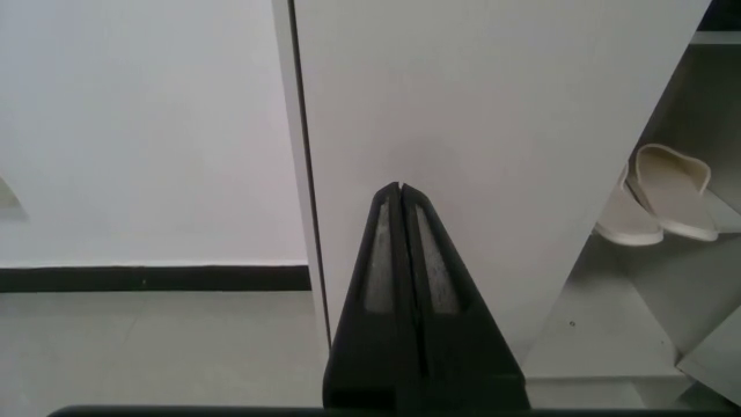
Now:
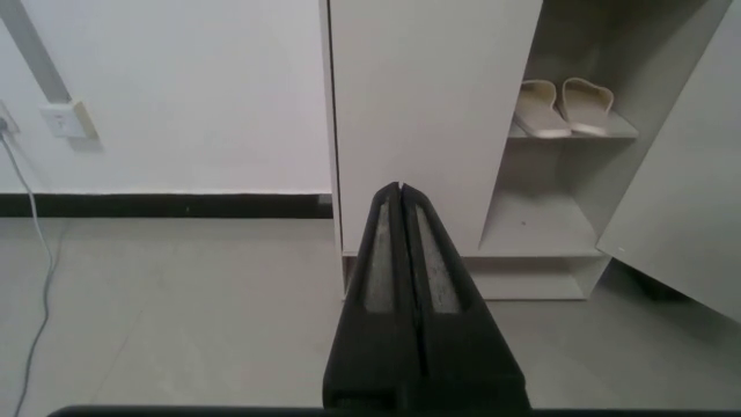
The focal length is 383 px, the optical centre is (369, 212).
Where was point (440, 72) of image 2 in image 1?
[478, 177]
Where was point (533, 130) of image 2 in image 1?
[608, 232]
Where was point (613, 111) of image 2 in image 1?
[708, 191]
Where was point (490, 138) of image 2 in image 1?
[548, 258]
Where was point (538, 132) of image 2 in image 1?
[617, 236]
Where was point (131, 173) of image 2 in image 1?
[67, 243]
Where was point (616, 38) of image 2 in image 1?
[712, 84]
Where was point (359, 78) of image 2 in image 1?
[344, 189]
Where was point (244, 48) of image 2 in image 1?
[196, 97]
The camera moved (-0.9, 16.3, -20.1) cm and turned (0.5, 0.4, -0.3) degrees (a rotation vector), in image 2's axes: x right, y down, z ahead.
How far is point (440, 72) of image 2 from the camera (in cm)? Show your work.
Same point in image 1: (478, 177)
Lens distortion: small
With the camera's turn undone = (478, 177) rotated by (-0.5, -0.4, 0.3) degrees = (475, 181)
Parallax in y = 181 − 72 = 109 px
Pixels from centre = 181 − 212 = -31 px
Depth = (focal length × move down − pixels from centre × move ahead) / parallax = (383 × 16.3 − (-31) × (-20.1)) / 109 = (6242.9 − 623.1) / 109 = 5619.8 / 109 = 51.6 cm
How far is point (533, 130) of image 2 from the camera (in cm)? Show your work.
Same point in image 1: (608, 232)
Lens distortion: small
With the camera's turn undone = (608, 232) rotated by (-0.5, -0.4, 0.3) degrees = (604, 236)
Parallax in y = 236 − 130 = 106 px
Pixels from centre = 236 − 212 = 24 px
Depth = (focal length × move down − pixels from centre × move ahead) / parallax = (383 × 16.3 − 24 × (-20.1)) / 106 = (6242.9 − (-482.4)) / 106 = 6725.3 / 106 = 63.4 cm
